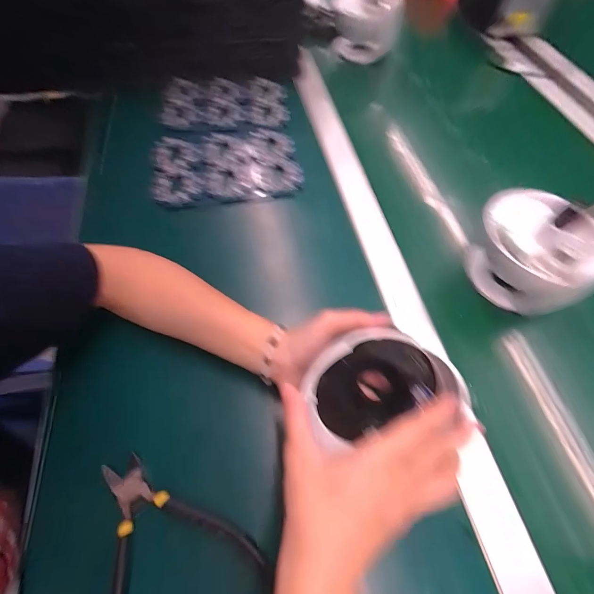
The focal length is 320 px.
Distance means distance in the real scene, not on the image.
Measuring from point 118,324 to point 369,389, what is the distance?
0.838ft

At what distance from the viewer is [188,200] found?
42.3cm

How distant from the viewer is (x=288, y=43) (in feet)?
1.837

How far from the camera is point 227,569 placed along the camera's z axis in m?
0.254

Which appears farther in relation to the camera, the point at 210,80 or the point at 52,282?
the point at 210,80

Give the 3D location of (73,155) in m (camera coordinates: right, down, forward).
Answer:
(-0.728, -0.461, 1.052)

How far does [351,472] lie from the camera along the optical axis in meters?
0.189

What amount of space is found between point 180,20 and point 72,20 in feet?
0.559

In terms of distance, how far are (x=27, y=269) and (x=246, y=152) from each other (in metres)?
0.311

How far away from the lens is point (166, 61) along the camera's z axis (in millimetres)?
551

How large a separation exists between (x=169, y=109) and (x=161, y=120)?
0.034 m

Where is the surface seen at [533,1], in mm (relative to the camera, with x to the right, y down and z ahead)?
(522, -652, 712)

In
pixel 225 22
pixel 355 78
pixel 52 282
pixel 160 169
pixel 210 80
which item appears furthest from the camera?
pixel 355 78

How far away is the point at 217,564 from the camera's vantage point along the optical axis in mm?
255

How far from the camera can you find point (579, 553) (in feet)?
1.837

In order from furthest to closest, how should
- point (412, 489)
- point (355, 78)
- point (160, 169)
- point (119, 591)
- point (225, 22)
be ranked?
point (355, 78) > point (225, 22) > point (160, 169) > point (119, 591) > point (412, 489)

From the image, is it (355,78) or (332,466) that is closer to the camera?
(332,466)

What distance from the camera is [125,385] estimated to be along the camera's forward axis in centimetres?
32.6

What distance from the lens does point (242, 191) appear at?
0.431 meters

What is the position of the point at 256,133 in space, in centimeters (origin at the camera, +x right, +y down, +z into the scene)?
(-6.3, -25.1, 49.5)

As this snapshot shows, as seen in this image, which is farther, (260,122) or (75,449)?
(260,122)

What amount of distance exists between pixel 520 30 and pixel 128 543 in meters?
1.078

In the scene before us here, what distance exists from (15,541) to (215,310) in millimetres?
216
